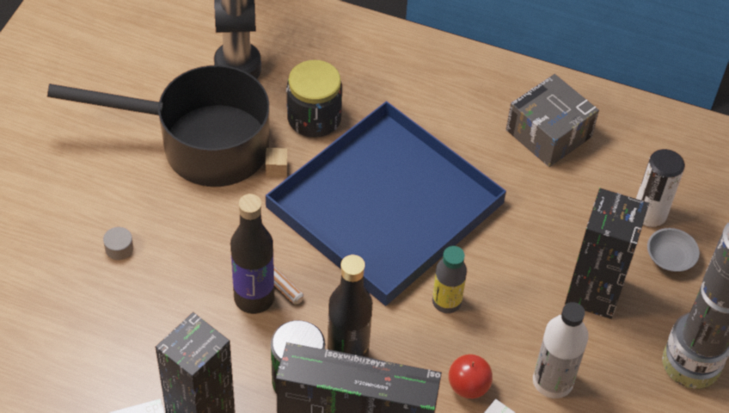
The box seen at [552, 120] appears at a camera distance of 7 ft.
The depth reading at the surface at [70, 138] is 7 ft.
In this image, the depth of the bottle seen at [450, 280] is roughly 7 ft.
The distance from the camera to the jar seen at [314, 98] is 7 ft.
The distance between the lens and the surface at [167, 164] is 7 ft.
